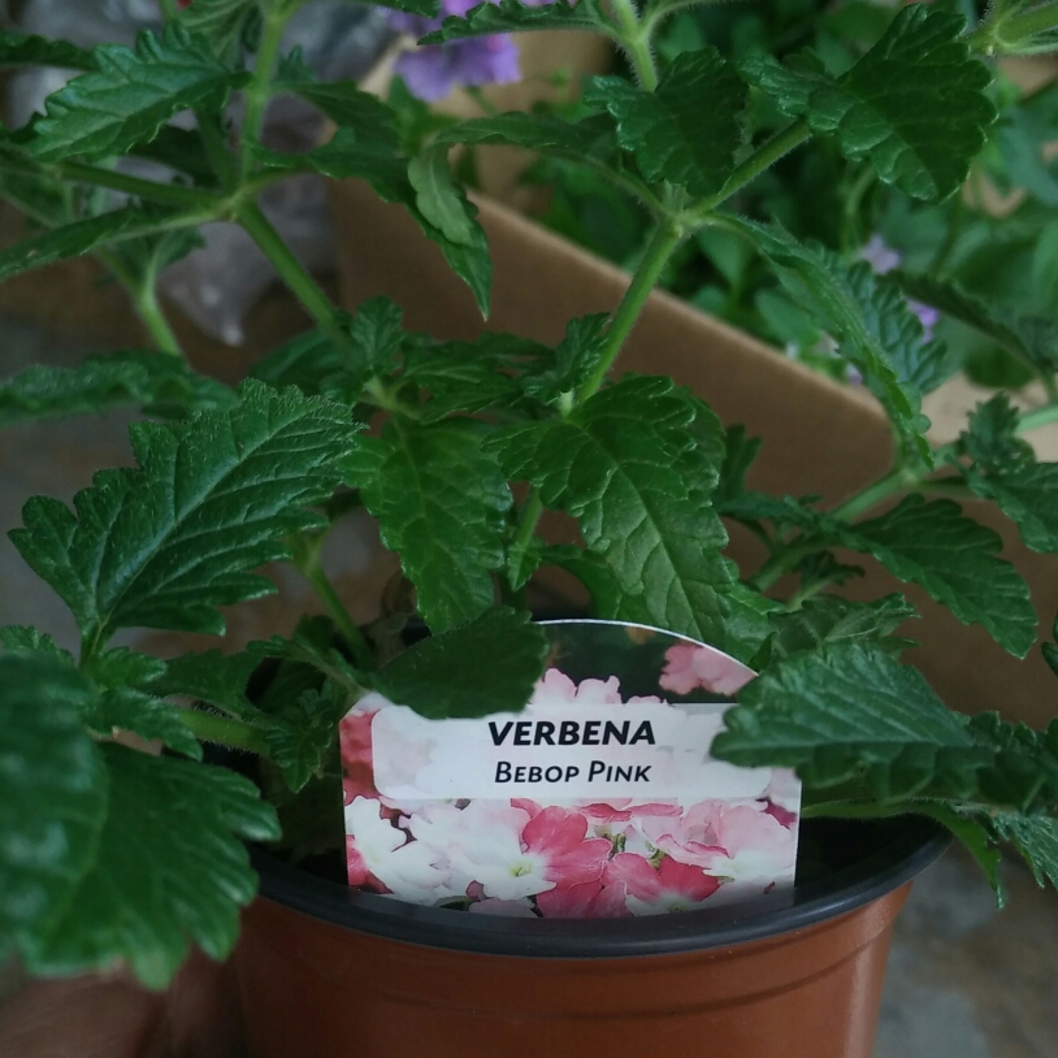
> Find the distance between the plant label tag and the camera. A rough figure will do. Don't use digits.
ten inches
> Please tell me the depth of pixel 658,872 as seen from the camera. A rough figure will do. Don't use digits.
ten inches
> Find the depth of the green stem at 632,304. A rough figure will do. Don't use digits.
ten inches
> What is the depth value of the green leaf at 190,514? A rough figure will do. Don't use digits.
ten inches
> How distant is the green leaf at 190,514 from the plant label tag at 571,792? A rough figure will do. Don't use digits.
three inches
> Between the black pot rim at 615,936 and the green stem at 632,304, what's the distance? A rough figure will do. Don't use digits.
four inches
